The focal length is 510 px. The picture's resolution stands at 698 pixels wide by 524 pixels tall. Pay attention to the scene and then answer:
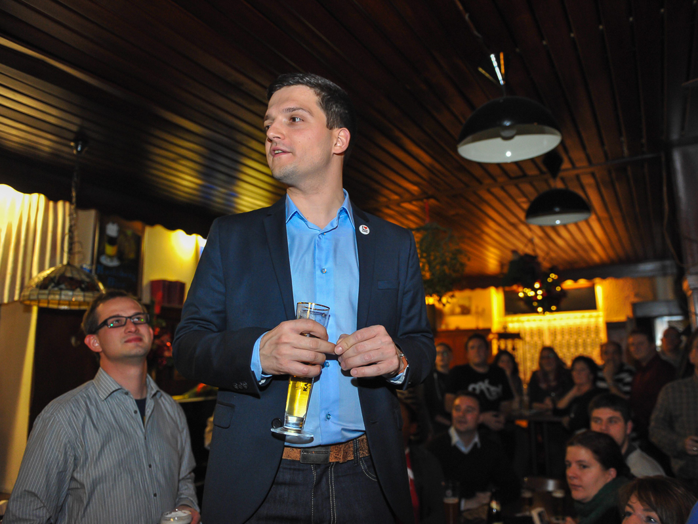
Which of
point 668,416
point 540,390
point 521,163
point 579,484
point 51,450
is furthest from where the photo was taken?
point 540,390

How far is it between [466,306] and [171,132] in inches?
325

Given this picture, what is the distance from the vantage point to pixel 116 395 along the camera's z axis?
91.5 inches

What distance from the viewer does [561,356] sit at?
10910 millimetres

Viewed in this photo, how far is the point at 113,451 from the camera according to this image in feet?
7.07

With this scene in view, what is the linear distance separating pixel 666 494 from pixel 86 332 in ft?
8.36

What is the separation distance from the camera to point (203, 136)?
14.3 ft

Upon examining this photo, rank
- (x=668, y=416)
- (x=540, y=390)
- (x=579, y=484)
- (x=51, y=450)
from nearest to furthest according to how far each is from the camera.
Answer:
(x=51, y=450), (x=579, y=484), (x=668, y=416), (x=540, y=390)

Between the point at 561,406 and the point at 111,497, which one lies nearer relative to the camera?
the point at 111,497

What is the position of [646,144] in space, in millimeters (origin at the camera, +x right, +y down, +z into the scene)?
(2697, -1062, 4600)

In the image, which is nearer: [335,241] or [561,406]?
[335,241]

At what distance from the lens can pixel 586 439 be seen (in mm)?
2504

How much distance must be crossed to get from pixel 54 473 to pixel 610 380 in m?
5.53

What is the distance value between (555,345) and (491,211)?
568 cm

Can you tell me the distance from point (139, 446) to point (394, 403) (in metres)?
1.52

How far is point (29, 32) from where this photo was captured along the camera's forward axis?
117 inches

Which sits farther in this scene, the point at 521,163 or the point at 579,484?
the point at 521,163

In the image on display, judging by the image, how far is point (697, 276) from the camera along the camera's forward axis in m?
4.24

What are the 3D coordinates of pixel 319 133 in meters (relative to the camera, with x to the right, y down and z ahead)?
(-0.07, -0.31, 1.25)

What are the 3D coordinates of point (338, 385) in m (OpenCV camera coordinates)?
(-0.02, 0.27, 1.11)

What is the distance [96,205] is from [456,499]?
463 centimetres

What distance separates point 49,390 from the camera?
479cm

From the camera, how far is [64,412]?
211cm
